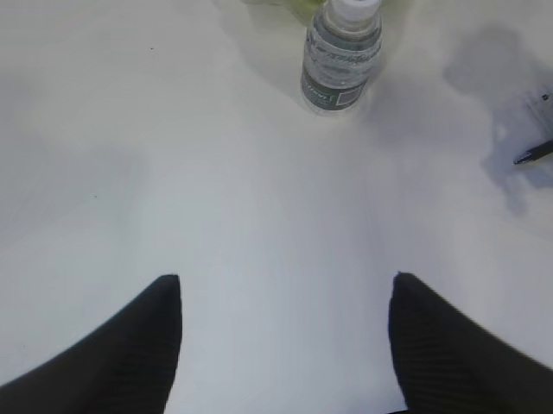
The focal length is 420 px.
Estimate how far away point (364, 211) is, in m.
0.42
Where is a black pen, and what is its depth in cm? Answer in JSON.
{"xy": [534, 154], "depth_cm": 41.5}
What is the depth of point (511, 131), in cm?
42.6
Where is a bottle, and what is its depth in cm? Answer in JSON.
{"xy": [344, 32], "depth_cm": 29.0}
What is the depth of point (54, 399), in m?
0.07
